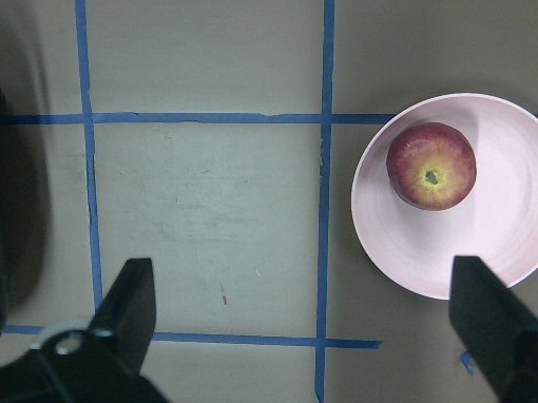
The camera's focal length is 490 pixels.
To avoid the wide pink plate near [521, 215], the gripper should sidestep left.
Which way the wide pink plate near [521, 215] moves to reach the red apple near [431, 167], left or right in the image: left.
